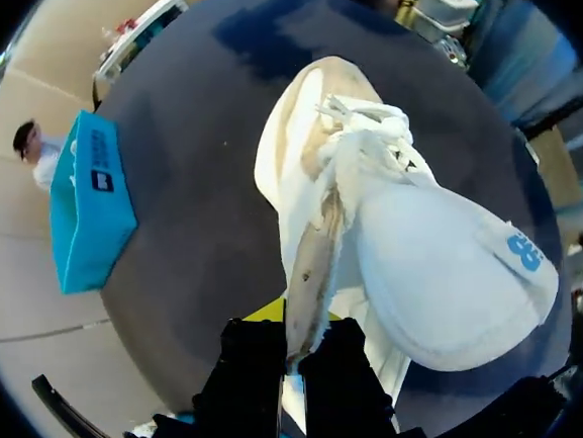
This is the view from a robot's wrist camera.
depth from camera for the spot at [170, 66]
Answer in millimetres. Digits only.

373

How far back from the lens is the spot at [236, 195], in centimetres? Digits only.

29.0

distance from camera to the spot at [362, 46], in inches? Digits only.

10.0

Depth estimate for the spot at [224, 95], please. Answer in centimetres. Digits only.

31.1

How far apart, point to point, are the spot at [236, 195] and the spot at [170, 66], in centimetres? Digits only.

43.2

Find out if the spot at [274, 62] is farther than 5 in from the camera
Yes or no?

yes

